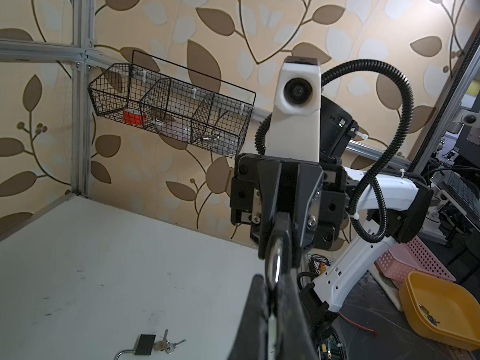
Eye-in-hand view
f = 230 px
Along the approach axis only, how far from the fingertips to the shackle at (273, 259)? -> That'd be 1.3 cm.
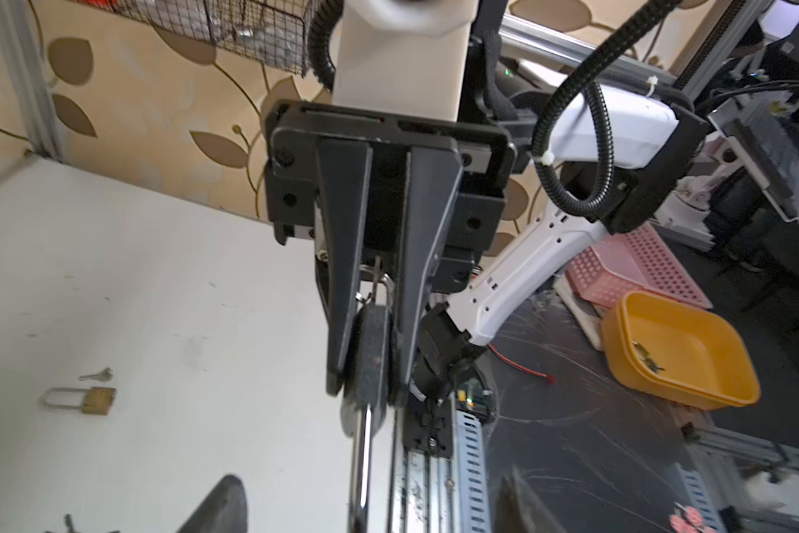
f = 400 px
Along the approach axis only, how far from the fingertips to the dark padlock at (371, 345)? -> That'd be 3.1 cm.
